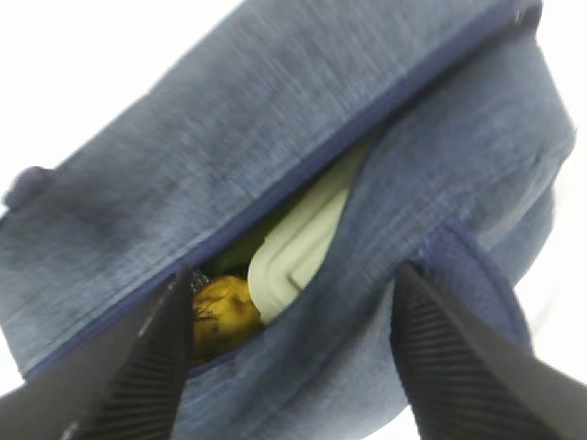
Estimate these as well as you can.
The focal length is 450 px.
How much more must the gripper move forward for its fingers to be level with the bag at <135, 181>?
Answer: In the gripper's forward direction, the gap from the tips to the bag at <135, 181> measures 4.0cm.
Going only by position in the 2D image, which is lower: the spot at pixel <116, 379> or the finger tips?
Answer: In the 2D image, the spot at pixel <116, 379> appears lower than the finger tips.
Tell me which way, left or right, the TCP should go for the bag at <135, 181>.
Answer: To reach the bag at <135, 181>, the hand has to go left.
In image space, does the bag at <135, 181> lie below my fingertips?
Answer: No.
